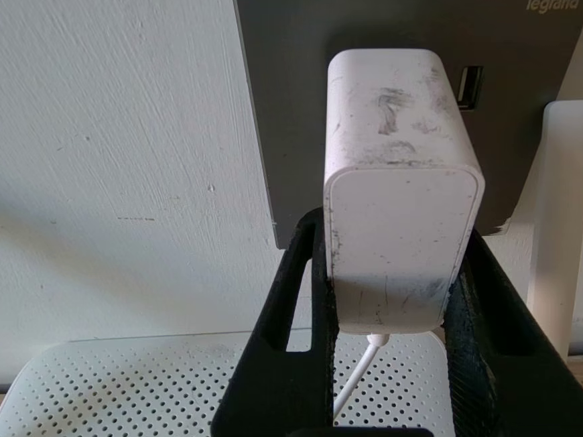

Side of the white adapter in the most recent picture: right.
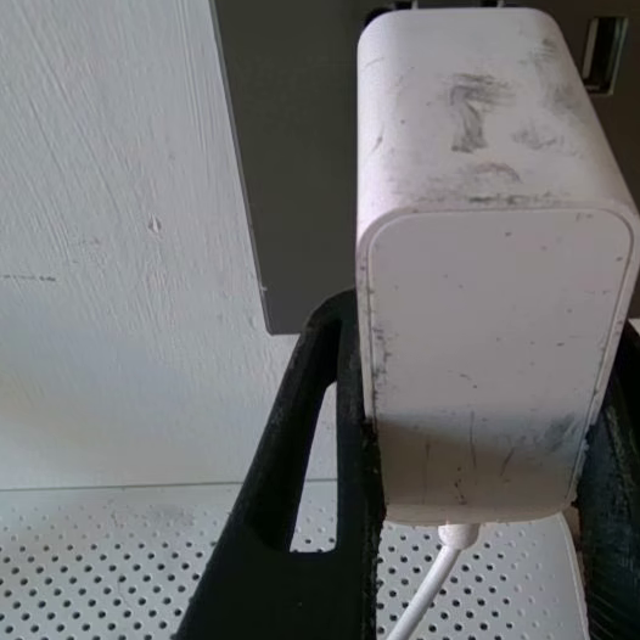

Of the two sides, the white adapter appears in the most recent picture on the right.
